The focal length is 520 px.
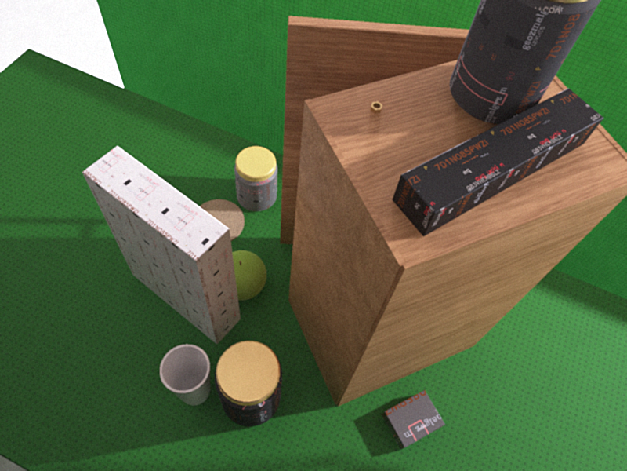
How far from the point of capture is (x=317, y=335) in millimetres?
755

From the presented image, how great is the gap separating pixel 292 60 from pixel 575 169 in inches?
12.25

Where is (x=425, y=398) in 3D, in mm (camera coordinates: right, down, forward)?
(168, 244, 786)

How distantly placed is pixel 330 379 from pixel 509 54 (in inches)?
20.40

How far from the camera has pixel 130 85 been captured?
1.500m

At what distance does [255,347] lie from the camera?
69.3 cm

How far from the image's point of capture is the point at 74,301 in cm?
84.9

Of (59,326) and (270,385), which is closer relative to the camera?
(270,385)

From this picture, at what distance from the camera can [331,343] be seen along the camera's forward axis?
2.278 feet

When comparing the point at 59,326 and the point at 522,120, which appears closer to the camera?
the point at 522,120

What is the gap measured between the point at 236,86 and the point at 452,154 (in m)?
0.983

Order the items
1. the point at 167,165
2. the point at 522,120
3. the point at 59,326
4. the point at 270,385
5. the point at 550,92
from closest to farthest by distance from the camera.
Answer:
the point at 522,120 → the point at 550,92 → the point at 270,385 → the point at 59,326 → the point at 167,165

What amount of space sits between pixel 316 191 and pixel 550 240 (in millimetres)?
237

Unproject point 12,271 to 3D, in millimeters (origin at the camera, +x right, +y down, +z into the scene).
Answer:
(-498, 59, 868)

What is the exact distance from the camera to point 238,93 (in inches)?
51.86

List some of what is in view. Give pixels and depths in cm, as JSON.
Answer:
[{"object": "jar", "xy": [249, 383], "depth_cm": 66.8}, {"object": "box", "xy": [412, 419], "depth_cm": 76.9}]

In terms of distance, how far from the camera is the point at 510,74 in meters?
0.433

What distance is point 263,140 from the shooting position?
1428 mm
